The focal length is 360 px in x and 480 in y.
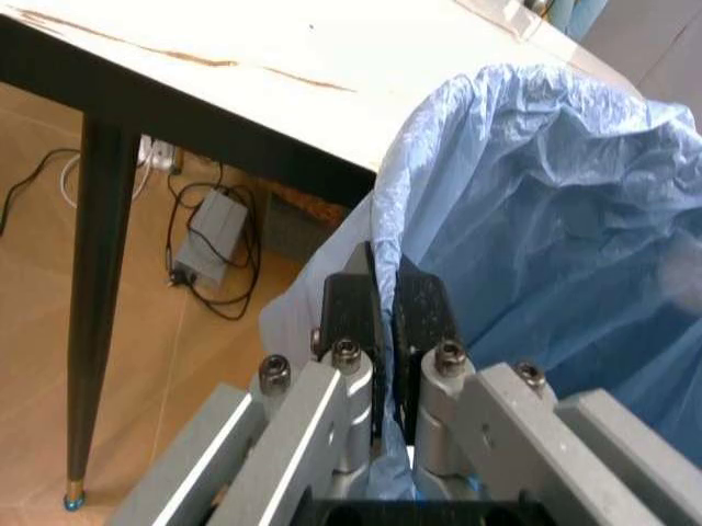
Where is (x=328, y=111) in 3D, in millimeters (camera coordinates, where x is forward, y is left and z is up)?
(295, 18, 97)

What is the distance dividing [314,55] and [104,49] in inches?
6.36

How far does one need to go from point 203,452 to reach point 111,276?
42.5 cm

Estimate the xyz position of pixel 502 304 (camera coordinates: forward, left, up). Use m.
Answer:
(0.232, -0.100, -0.019)

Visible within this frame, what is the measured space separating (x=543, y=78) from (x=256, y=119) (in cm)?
18.3

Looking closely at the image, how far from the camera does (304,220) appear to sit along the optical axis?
3.966ft

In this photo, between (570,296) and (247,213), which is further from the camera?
(247,213)

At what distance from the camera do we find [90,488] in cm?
72.8

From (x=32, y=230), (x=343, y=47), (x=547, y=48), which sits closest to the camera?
(x=343, y=47)

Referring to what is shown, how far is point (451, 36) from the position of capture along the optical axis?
501 millimetres

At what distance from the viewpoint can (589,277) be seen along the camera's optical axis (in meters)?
0.21

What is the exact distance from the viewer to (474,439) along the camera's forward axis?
3.13 inches

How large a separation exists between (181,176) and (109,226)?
0.91m

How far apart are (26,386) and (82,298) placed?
546 mm

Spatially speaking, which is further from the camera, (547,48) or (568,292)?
(547,48)

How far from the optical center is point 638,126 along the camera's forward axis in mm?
169

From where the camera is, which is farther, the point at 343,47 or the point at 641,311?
the point at 343,47

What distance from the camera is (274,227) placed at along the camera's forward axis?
1.19 m

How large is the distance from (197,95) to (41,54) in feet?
0.31

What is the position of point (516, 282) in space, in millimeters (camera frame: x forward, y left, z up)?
(223, -105, -8)

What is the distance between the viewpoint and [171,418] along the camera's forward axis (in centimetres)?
85.1

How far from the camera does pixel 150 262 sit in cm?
101.4

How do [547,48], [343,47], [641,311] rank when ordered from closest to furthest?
1. [641,311]
2. [343,47]
3. [547,48]
